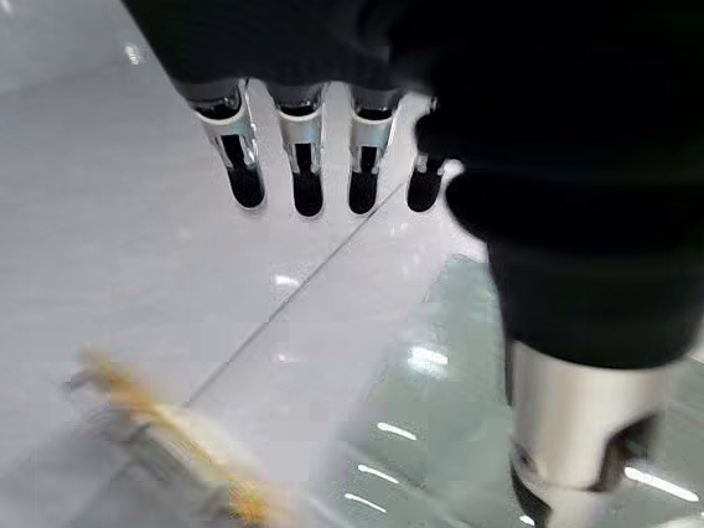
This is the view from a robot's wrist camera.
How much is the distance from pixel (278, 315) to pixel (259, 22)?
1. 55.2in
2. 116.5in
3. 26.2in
3
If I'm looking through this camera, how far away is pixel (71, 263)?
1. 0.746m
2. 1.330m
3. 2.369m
1
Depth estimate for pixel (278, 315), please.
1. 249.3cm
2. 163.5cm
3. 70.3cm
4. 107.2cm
3
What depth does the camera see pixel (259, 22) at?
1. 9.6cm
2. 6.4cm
2
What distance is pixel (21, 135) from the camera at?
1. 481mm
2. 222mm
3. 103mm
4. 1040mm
4
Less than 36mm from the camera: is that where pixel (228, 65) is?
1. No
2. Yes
1
